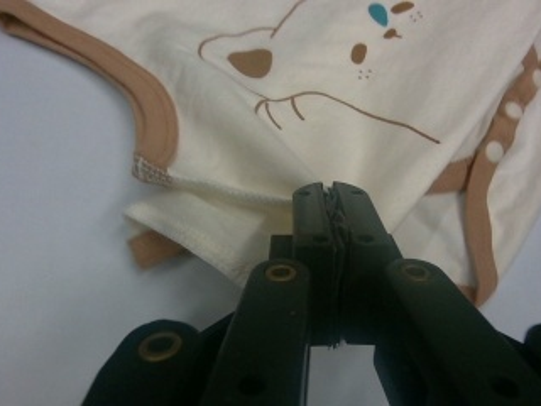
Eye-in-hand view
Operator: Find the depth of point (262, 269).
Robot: From the viewpoint of this photo, point (262, 269) is 7.5 centimetres away.
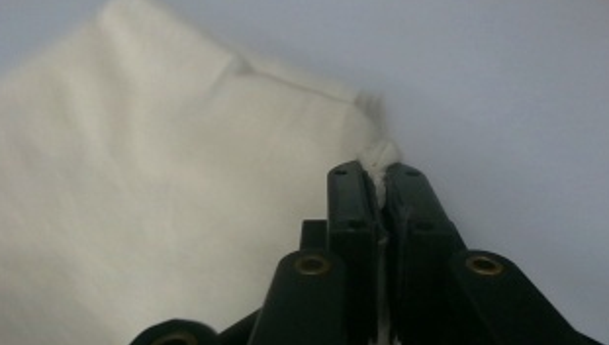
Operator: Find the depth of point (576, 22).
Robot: From the viewpoint of this photo, point (576, 22) is 17.5 centimetres away.
